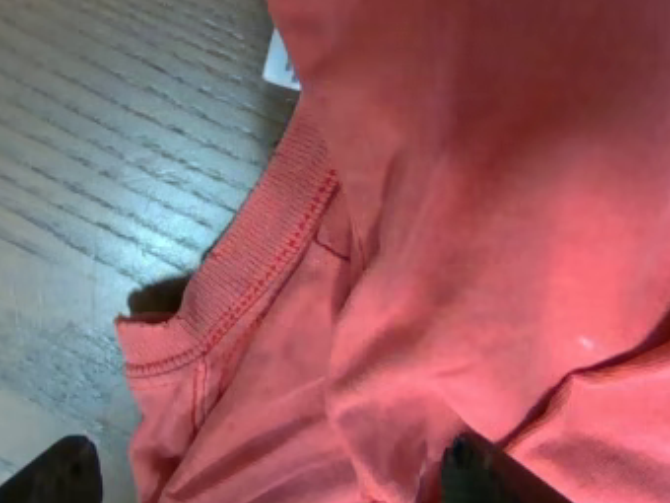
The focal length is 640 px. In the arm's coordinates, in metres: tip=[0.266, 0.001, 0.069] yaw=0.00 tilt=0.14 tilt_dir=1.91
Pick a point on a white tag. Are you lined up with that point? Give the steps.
White tag: pixel (278, 70)
Going straight down, the gripper lands at: (283, 277)
Gap right in the image ~ -0.002 m
Gap up in the image ~ 0.052 m
Image right, in the arm's axes = (cos(yaw), sin(yaw)) = (cos(0.00), sin(0.00)) = (1.000, 0.000)
Image up, in the arm's axes = (-sin(yaw), cos(yaw)) = (0.000, 1.000)
Move = gap right * image right + gap up * image up = -0.002 * (1.000, 0.000) + 0.052 * (0.000, 1.000) = (-0.002, 0.052) m
Goal = tip + move = (0.266, 0.001) + (-0.002, 0.052) = (0.264, 0.053) m
Distance to move = sqrt((-0.002)**2 + 0.052**2) = 0.052 m
Lined up (within 0.02 m)? 0.052 >= 0.02, so no
